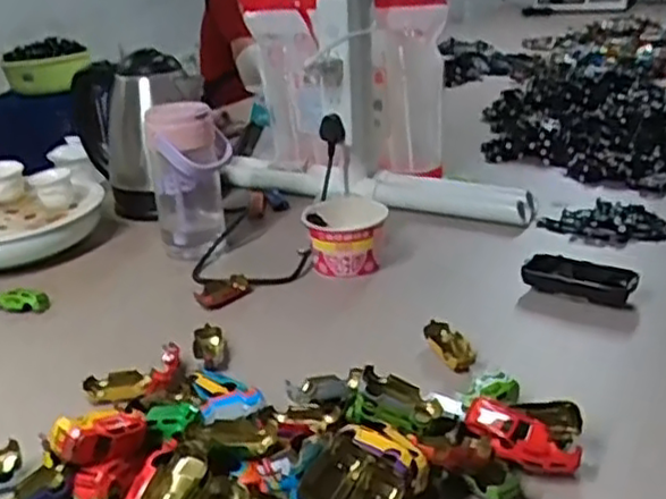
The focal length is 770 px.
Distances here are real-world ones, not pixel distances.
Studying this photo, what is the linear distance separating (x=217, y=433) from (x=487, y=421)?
0.195 m

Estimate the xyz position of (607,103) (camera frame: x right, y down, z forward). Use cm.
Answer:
(33.4, -17.7, 93.8)

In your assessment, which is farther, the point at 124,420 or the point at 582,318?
the point at 582,318

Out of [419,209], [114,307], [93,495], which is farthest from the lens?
[419,209]

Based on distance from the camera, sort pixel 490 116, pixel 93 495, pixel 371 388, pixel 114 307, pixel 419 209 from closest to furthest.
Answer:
pixel 93 495
pixel 371 388
pixel 114 307
pixel 419 209
pixel 490 116

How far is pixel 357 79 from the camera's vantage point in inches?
39.90

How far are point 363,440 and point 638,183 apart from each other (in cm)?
54.6

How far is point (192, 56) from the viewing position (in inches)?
106.09

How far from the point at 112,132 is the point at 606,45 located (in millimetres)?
720

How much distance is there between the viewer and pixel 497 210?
90.2 centimetres

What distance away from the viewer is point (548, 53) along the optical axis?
1.279m

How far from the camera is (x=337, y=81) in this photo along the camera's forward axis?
3.194 feet

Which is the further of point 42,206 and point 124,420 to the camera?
point 42,206

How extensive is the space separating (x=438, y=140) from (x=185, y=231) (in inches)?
15.49

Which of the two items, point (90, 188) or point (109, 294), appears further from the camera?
point (90, 188)

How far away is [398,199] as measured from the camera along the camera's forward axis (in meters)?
0.982

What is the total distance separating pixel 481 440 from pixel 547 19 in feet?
2.921

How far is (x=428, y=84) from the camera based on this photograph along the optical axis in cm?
107.9

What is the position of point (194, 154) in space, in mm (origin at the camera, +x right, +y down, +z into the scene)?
(-155, -106, 857)

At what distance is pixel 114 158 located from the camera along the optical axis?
110.6 cm

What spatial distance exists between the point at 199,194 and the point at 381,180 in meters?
0.247

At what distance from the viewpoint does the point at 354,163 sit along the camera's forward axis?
1.021m

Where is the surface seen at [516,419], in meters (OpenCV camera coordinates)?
(0.128, 0.119, 0.538)
